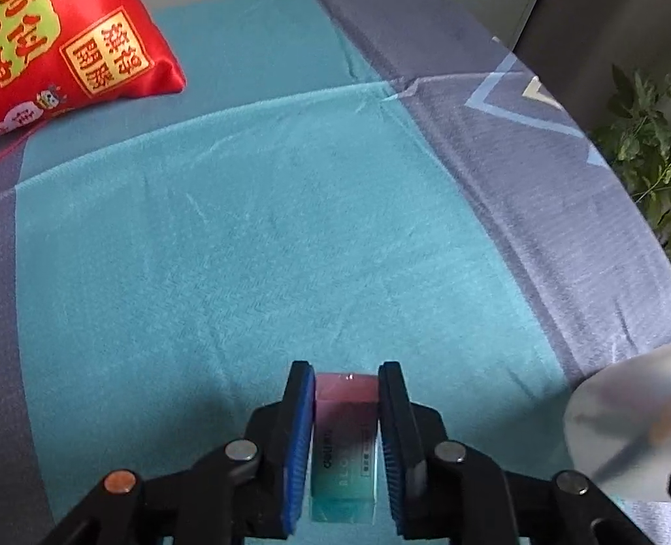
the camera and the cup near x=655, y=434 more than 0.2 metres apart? no
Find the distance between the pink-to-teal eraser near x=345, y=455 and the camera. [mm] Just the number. 110
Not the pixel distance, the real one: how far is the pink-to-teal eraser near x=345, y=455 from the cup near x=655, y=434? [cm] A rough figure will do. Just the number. 12
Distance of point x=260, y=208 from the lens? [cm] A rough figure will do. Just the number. 20
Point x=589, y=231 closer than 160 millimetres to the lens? no
